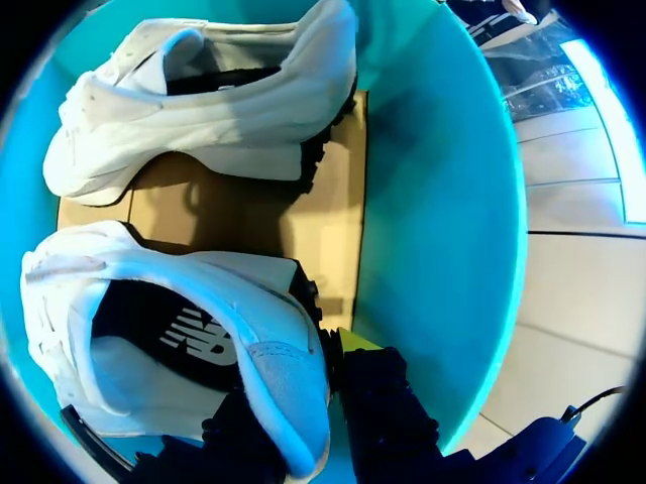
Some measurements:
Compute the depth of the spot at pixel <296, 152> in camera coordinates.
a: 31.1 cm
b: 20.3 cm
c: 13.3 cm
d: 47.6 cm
c: 13.3 cm
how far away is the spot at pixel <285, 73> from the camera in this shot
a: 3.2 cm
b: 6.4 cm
b: 6.4 cm
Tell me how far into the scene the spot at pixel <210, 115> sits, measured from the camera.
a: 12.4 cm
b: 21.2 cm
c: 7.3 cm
c: 7.3 cm
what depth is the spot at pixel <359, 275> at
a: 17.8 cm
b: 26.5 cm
a: 17.8 cm
